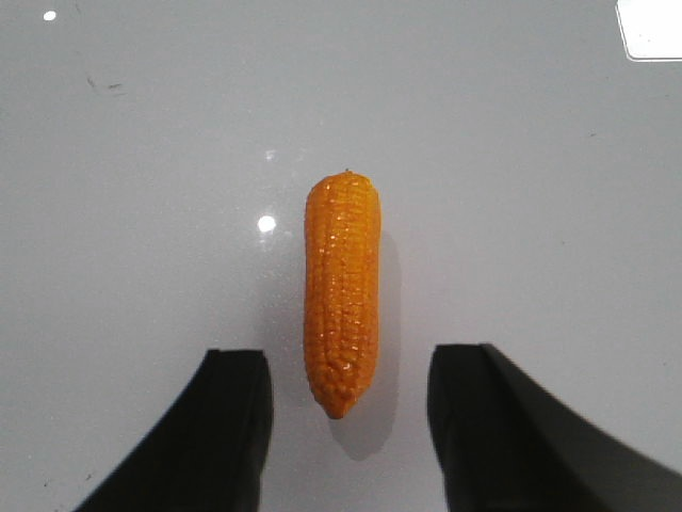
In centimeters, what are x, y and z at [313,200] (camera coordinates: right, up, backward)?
(-1.4, 2.5, -29.9)

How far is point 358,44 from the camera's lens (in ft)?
1.339

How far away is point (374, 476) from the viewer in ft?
0.880

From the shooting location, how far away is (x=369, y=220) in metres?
0.290

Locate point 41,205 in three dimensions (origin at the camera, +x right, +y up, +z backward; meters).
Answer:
(-0.202, 0.026, -0.360)

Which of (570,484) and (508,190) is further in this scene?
(508,190)

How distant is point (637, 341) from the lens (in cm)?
28.8

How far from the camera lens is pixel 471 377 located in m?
0.101

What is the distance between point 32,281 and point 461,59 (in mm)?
332

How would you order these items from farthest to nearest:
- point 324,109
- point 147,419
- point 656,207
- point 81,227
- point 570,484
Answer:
point 324,109
point 81,227
point 656,207
point 147,419
point 570,484

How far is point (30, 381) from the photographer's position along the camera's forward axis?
0.997 feet

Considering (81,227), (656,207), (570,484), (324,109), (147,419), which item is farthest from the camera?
(324,109)

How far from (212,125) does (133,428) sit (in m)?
0.210

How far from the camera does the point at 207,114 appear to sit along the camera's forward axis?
388mm

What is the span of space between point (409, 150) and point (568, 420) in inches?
11.44

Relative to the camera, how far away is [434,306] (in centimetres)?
30.6

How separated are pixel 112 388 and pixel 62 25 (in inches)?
12.69

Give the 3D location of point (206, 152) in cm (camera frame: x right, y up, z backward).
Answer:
(-9.3, 6.5, -37.2)

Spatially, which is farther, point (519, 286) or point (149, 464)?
point (519, 286)

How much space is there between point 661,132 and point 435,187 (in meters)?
0.153

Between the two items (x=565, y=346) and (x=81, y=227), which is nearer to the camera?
(x=565, y=346)

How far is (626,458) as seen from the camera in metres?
0.074

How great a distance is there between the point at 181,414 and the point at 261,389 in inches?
0.65
